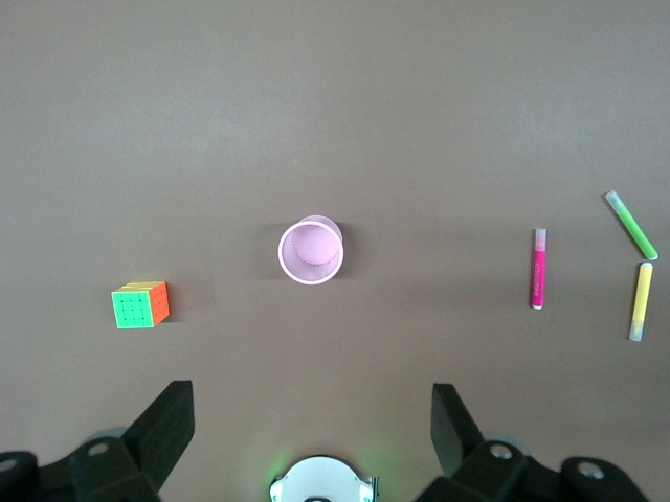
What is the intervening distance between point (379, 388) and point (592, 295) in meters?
0.385

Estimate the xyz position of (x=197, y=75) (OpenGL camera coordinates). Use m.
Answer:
(-0.213, 0.272, -0.610)

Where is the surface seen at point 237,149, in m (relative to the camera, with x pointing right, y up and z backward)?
(-0.157, 0.166, -0.630)

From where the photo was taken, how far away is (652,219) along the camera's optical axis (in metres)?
0.632

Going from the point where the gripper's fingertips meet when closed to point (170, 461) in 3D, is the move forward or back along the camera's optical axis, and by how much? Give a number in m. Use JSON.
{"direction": "back", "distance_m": 0.034}

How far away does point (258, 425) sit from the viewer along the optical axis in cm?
72.5

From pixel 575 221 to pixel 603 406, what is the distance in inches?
13.13

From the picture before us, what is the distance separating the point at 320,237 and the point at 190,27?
14.49 inches

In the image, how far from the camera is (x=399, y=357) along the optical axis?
691mm

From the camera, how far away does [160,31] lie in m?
0.599

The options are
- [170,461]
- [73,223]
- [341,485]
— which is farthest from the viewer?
[341,485]

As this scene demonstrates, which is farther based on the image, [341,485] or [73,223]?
[341,485]

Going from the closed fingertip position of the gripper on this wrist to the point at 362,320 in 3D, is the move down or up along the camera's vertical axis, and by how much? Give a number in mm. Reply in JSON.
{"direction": "down", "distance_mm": 47}

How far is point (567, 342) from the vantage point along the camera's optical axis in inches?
26.66

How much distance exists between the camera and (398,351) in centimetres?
68.9

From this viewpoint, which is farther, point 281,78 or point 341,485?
point 341,485

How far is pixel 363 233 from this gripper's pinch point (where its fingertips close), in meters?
0.499

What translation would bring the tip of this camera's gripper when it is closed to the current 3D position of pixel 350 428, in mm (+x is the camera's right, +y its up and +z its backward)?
(32, -246, -556)

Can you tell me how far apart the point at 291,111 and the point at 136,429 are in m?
0.568

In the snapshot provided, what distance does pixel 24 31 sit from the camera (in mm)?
604

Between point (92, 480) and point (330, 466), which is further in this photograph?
point (330, 466)

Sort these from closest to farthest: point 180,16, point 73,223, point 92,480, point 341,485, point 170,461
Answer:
point 92,480, point 170,461, point 180,16, point 73,223, point 341,485

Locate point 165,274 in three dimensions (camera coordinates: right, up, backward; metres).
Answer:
(-0.286, -0.032, -0.673)

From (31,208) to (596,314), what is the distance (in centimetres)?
94.3

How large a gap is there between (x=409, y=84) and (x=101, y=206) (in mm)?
525

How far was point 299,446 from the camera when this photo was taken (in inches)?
28.77

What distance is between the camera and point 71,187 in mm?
648
